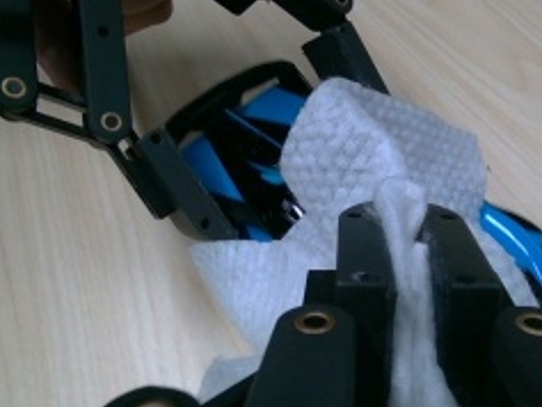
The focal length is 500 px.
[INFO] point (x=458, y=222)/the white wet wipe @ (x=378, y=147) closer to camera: point (x=458, y=222)
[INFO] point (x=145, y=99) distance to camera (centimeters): 24.7
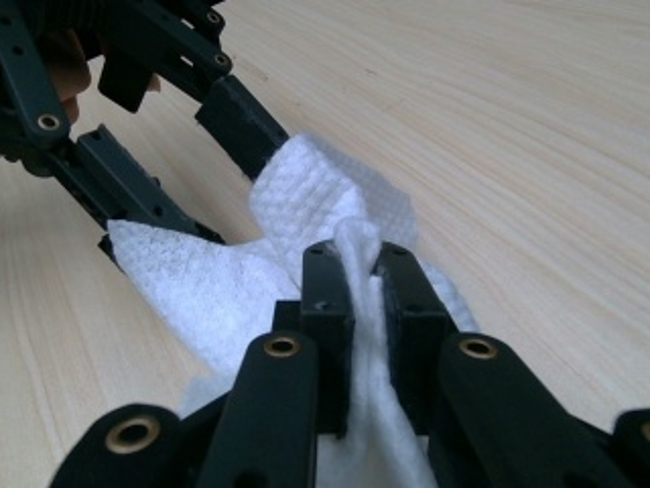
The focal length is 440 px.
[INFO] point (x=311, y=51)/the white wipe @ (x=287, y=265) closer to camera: white wipe @ (x=287, y=265)
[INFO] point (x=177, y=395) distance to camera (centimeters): 17.9
